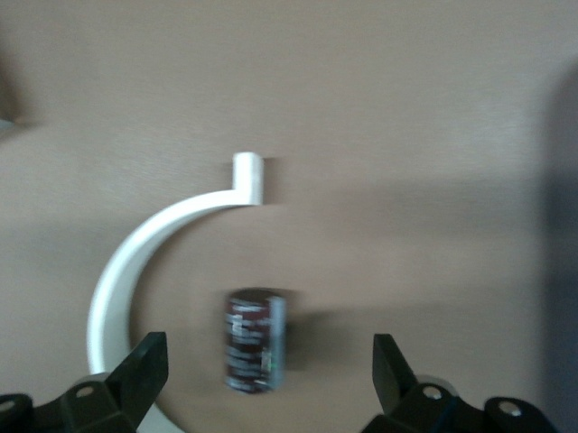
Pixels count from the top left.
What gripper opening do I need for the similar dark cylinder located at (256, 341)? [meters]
0.029 meters.

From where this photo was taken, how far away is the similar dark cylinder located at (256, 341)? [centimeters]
16.9 centimeters.

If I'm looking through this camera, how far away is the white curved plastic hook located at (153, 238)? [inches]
7.0 inches.

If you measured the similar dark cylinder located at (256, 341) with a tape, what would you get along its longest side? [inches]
2.0 inches.

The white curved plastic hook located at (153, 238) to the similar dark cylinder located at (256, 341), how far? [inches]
2.9 inches.

